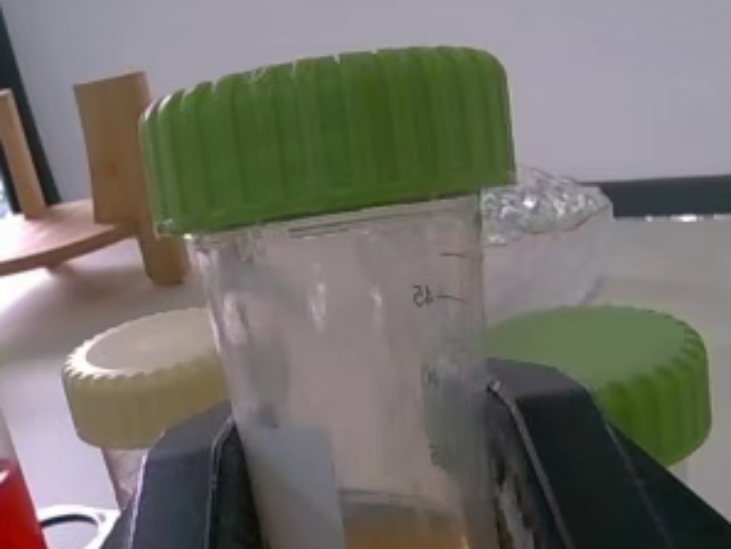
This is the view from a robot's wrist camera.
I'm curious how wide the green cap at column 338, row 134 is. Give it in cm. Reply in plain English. The green cap at column 338, row 134 is approximately 1.1 centimetres in width.
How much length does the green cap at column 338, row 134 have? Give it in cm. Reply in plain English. Measured along its longest side, the green cap at column 338, row 134 is about 3.0 centimetres.
